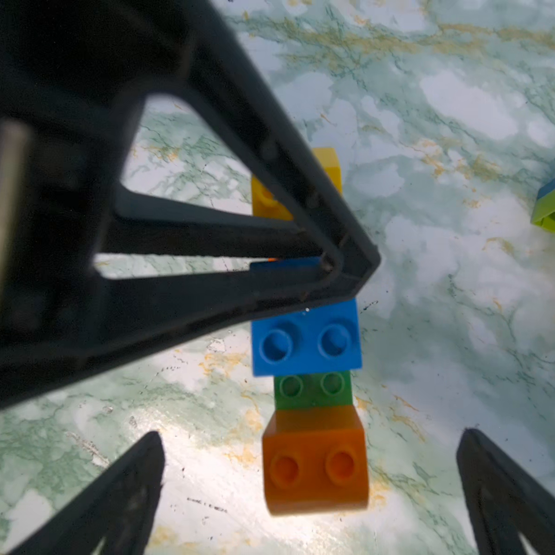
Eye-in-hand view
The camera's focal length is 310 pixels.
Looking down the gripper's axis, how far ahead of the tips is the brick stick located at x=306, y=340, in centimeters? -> 0.7
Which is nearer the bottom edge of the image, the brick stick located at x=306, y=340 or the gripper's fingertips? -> the gripper's fingertips
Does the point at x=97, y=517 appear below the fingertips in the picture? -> yes
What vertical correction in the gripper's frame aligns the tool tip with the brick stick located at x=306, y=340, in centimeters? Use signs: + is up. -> 3.3
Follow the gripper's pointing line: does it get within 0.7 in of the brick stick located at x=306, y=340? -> no
